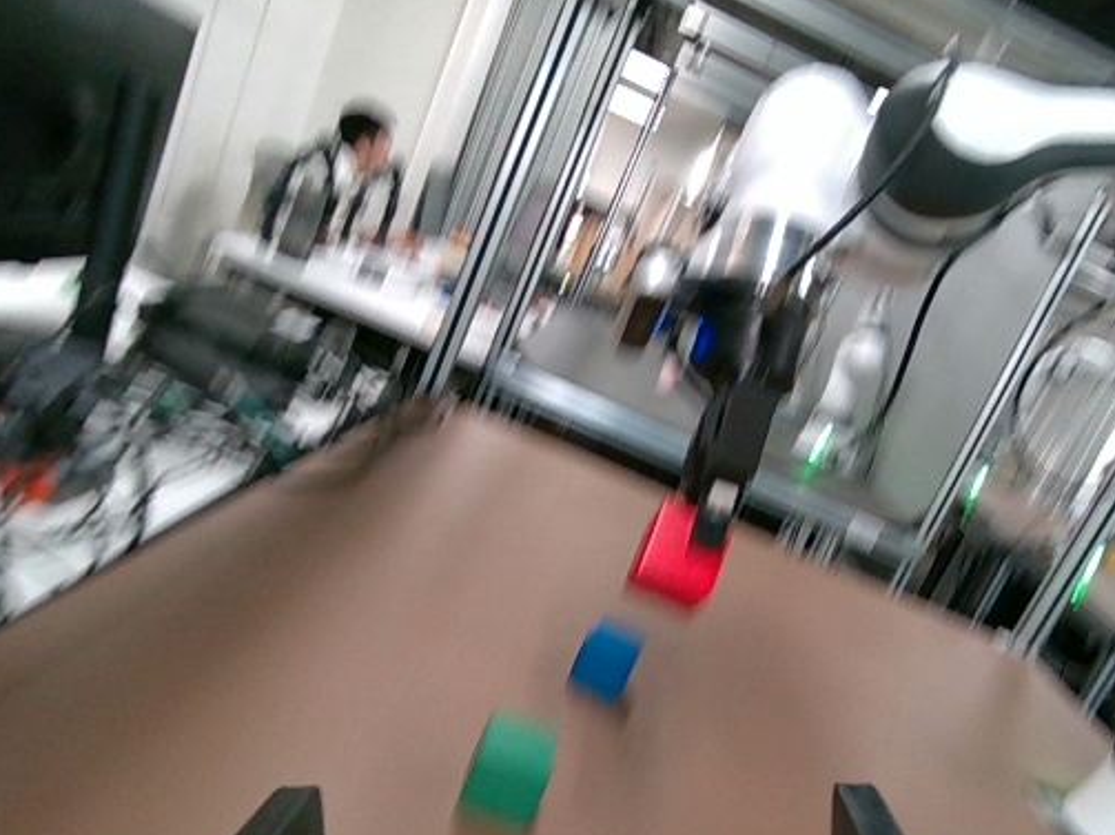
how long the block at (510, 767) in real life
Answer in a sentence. It's 8 cm long.
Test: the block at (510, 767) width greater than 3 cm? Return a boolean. True
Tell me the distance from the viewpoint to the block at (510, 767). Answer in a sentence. It's roughly 58 cm from the lens.
